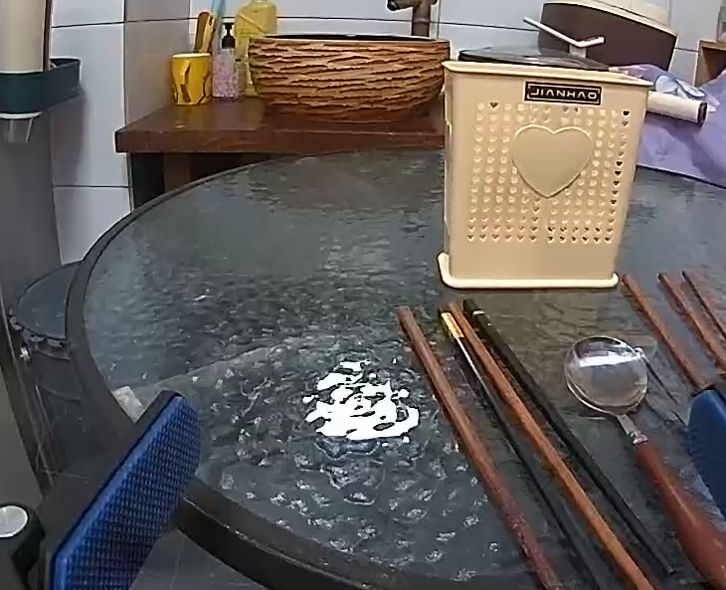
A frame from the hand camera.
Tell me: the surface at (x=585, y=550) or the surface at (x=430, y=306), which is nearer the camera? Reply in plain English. Looks like the surface at (x=585, y=550).
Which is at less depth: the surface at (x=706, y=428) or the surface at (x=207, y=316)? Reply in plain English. It's the surface at (x=706, y=428).
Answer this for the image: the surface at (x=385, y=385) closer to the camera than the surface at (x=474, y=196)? Yes
